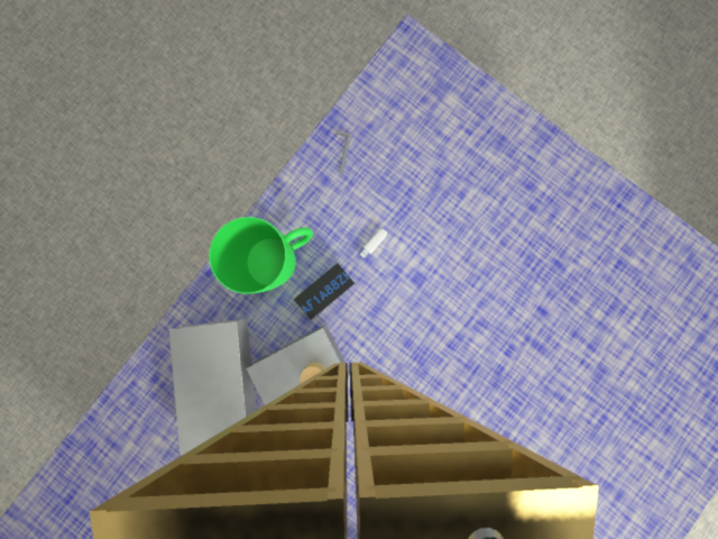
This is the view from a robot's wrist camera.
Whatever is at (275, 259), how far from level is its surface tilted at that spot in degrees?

0 degrees

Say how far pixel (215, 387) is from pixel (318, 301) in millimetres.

179 mm

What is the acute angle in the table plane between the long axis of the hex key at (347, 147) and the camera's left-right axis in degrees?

78 degrees

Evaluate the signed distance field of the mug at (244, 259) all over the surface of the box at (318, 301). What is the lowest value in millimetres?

26 mm

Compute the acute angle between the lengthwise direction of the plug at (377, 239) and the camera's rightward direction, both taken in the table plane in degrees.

48 degrees

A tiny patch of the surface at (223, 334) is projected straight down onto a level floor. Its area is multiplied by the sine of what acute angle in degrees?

90 degrees

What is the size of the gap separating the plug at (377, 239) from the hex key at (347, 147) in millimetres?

104 mm

